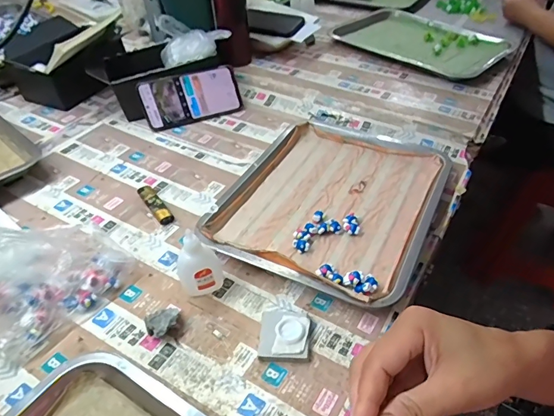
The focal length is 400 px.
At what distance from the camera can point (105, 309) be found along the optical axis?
43.6cm

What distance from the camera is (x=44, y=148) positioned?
67.2 cm

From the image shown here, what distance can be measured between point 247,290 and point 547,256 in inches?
42.24

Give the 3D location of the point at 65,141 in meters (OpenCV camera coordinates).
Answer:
(-0.337, -0.104, 0.683)

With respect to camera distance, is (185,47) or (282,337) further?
(185,47)

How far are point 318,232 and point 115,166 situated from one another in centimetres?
33.2

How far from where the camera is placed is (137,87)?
0.676 m

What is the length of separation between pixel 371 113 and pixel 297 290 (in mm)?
361

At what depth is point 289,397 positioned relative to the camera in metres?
0.350

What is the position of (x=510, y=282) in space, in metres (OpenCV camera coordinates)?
(0.726, 0.232, 1.151)

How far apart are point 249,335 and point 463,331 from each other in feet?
0.737

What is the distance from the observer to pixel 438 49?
777 mm

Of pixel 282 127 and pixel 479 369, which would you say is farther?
pixel 282 127

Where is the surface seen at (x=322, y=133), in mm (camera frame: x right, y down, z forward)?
(77, -120, 653)

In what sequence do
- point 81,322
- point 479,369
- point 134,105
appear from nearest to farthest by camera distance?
1. point 479,369
2. point 81,322
3. point 134,105

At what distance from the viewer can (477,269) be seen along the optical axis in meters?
1.188

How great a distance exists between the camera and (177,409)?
33.0 cm

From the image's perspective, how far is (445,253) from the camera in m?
1.210

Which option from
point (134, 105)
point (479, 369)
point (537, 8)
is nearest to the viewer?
point (479, 369)

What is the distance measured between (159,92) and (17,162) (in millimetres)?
229

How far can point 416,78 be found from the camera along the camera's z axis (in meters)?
0.727

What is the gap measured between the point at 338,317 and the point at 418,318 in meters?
0.174

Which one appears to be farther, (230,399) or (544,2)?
(544,2)
